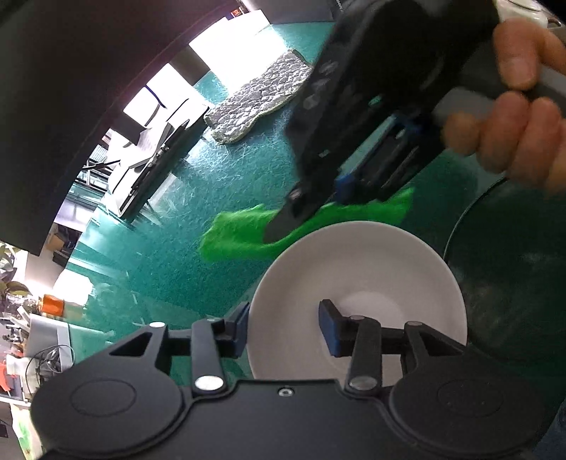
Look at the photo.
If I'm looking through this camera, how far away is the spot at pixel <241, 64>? About 38.4 cm from the camera.
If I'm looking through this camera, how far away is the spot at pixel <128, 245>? About 32.5 cm from the camera.
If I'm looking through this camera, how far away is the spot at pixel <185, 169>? About 32.0 cm from the camera.
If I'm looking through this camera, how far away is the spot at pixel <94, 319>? About 31.7 cm from the camera.
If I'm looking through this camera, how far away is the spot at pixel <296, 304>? About 12.5 cm from the camera.
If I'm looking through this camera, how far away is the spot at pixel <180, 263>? About 26.1 cm from the camera.
